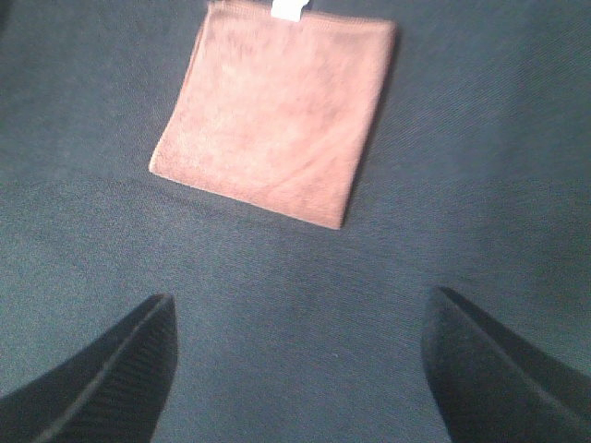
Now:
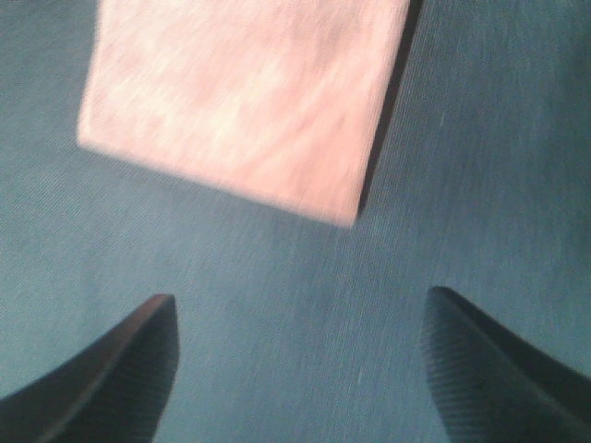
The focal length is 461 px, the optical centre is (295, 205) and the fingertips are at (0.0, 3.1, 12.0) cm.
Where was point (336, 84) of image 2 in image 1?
[332, 140]
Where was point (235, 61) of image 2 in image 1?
[269, 124]
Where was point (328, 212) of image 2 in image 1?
[321, 219]
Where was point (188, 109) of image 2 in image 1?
[233, 150]
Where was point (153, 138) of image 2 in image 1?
[204, 168]
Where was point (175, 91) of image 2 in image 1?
[226, 139]
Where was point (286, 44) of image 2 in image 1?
[303, 116]
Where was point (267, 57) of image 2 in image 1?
[290, 123]
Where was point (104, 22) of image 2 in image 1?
[183, 97]
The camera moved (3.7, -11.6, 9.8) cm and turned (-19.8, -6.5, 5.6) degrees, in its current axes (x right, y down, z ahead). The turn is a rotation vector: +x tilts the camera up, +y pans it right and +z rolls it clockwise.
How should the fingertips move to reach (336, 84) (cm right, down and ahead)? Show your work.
In image 1: (332, 140)
Lens distortion: small
Corrected for the turn = (332, 140) rotated by (19.8, 6.5, -5.6) degrees = (378, -48)
Disparity in y = -48 − 84 = -132 px
Pixels from centre = -48 − 205 = -253 px
Depth = (focal length × move down − pixels from centre × move ahead) ÷ disparity = (461 × (-11.6) − (-253) × 9.8) ÷ (-132) = (-5347.6 − (-2479.4)) ÷ (-132) = -2868.2 ÷ (-132) = 21.7 cm
Right of the camera = (x − centre x) × depth ÷ focal length = (336 − 295) × 21.7 ÷ 461 = 1.9 cm
Down from the camera = (y − centre y) × depth ÷ focal length = (84 − 205) × 21.7 ÷ 461 = -5.7 cm
Offset = (right, down, depth) − fingertips = (1.9, -5.7, 21.7) − (0.0, 3.1, 12.0) = (1.9, -8.8, 9.7) cm
If I closed now, would that point be between the fingertips? no
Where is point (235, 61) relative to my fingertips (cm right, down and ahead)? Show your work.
In image 1: (269, 124)
Lens distortion: small
Corrected for the turn = (269, 124) rotated by (19.8, 6.5, -5.6) degrees = (304, -58)
Disparity in y = -58 − 61 = -119 px
Pixels from centre = -58 − 205 = -263 px
Depth = (focal length × move down − pixels from centre × move ahead) ÷ disparity = (461 × (-11.6) − (-263) × 9.8) ÷ (-119) = (-5347.6 − (-2577.4)) ÷ (-119) = -2770.2 ÷ (-119) = 23.3 cm
Right of the camera = (x − centre x) × depth ÷ focal length = (235 − 295) × 23.3 ÷ 461 = -3.0 cm
Down from the camera = (y − centre y) × depth ÷ focal length = (61 − 205) × 23.3 ÷ 461 = -7.3 cm
Offset = (right, down, depth) − fingertips = (-3.0, -7.3, 23.3) − (0.0, 3.1, 12.0) = (-3.0, -10.4, 11.3) cm
If I closed now, would that point be between the fingertips? no
